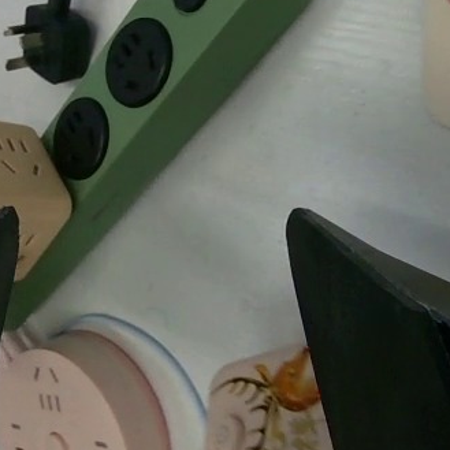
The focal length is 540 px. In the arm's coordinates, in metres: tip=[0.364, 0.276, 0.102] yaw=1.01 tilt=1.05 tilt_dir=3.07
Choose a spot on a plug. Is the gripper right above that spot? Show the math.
Plug: pixel (56, 38)
Spot straight below the gripper: (289, 202)
Offset right in the picture ≈ -0.102 m
Offset up in the picture ≈ 0.073 m
Picture right, in the arm's axes = (cos(yaw), sin(yaw)) = (cos(1.01), sin(1.01)) = (0.532, 0.847)
Picture up, in the arm's axes = (-sin(yaw), cos(yaw)) = (-0.847, 0.532)
Move = offset right * picture right + offset up * picture up = -0.102 * (0.532, 0.847) + 0.073 * (-0.847, 0.532) = (-0.116, -0.048) m
Goal = tip + move = (0.364, 0.276) + (-0.116, -0.048) = (0.248, 0.228) m
Distance to move = sqrt((-0.116)^2 + (-0.048)^2) = 0.126 m
Lined up (within 0.02 m)? 0.126 >= 0.02, so no
